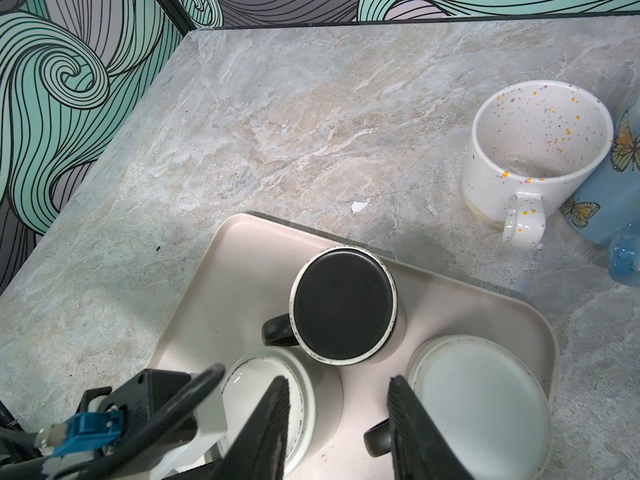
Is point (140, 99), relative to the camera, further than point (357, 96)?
Yes

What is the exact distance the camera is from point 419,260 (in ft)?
0.916

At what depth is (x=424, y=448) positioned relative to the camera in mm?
60

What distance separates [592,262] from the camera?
0.227 m

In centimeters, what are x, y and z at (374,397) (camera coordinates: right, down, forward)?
(5.1, 13.5, 24.7)

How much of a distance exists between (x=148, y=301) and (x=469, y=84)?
50.7cm

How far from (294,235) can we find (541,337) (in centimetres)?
26.0

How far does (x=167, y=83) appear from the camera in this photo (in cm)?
59.0

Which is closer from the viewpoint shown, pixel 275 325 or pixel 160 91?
pixel 275 325

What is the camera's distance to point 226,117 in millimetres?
479

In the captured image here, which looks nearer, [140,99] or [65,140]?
[65,140]

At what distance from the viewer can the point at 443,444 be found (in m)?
0.061

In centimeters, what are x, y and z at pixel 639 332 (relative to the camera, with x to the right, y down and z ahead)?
(25.6, 6.9, 20.0)

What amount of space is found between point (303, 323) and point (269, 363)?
0.043m

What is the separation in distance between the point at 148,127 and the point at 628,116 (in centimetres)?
67.5

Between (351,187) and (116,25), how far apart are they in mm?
622

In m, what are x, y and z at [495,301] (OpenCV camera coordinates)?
(0.160, 0.052, 0.237)

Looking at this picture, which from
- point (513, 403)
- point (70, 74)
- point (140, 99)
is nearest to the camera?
point (513, 403)

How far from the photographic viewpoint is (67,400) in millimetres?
369

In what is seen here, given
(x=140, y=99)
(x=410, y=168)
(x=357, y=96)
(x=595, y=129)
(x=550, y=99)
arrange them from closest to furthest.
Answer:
(x=595, y=129), (x=550, y=99), (x=410, y=168), (x=357, y=96), (x=140, y=99)

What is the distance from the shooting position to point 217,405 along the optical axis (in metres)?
0.144

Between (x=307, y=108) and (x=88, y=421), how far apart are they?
0.410 m

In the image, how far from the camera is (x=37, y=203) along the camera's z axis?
21.37 inches
